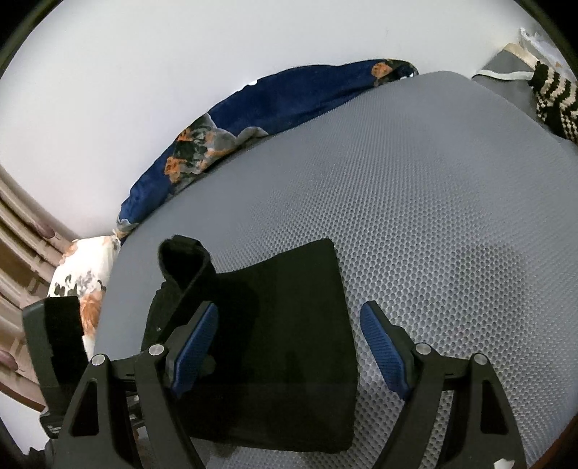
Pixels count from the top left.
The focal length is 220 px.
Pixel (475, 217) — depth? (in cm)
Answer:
16.1 cm or so.
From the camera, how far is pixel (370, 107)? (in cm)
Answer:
Its depth is about 33.7 cm.
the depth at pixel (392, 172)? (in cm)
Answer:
The camera is 24.2 cm from pixel (392, 172).
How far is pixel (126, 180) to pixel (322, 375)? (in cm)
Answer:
Around 81.5 cm.
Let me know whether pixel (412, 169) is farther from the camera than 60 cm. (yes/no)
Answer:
no
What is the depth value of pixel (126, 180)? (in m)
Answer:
0.607 m.
